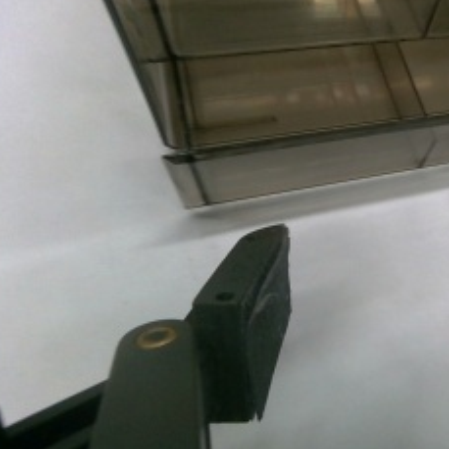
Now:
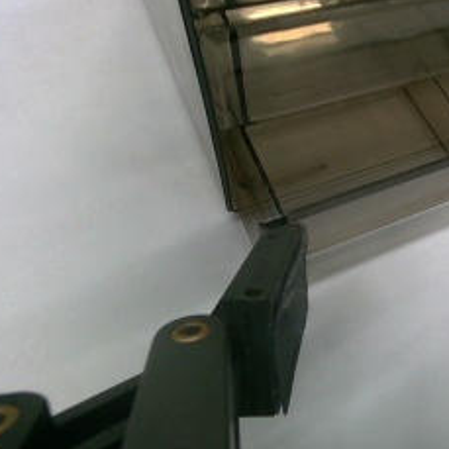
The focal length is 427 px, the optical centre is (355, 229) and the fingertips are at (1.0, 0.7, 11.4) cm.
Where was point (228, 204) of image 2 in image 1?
[165, 140]
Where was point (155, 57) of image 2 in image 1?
out of view
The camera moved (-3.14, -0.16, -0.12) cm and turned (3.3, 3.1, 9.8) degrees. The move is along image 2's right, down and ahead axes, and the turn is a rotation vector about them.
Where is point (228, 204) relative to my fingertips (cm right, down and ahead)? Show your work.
Match in image 1: (165, 140)
Lens distortion: small
Corrected for the turn = (165, 140) rotated by (-3.3, -3.1, -9.8) degrees = (128, 199)
Shift in x = 128 - 228 = -100 px
Pixels from centre = 128 - 355 = -227 px
Depth = (focal length * move right - pixels from centre * move ahead) / shift = (427 * (-3.14) - (-227) * (-0.12)) / (-100) = (-1340.78 - 27.24) / (-100) = -1368.02 / (-100) = 13.7 cm
Right of the camera = (x - centre x) * depth / focal length = (228 - 355) * 13.7 / 427 = -4.1 cm
Down from the camera = (y - centre y) * depth / focal length = (204 - 229) * 13.7 / 427 = -0.8 cm
From the fingertips = (right, down, depth) - fingertips = (-4.1, -0.8, 13.7) - (1.0, 0.7, 11.4) = (-5.1, -1.5, 2.3) cm
Between the fingers? no
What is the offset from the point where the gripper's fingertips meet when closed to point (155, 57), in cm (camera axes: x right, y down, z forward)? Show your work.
Match in image 1: out of view, so can't triangulate
Depth: about 16.4 cm
Right of the camera = (x - centre x) * depth / focal length = (155 - 355) * 16.4 / 427 = -7.7 cm
Down from the camera = (y - centre y) * depth / focal length = (57 - 229) * 16.4 / 427 = -6.6 cm
From the fingertips = (right, down, depth) - fingertips = (-7.7, -6.6, 16.4) - (1.0, 0.7, 11.4) = (-8.7, -7.3, 5.0) cm
Between the fingers? no
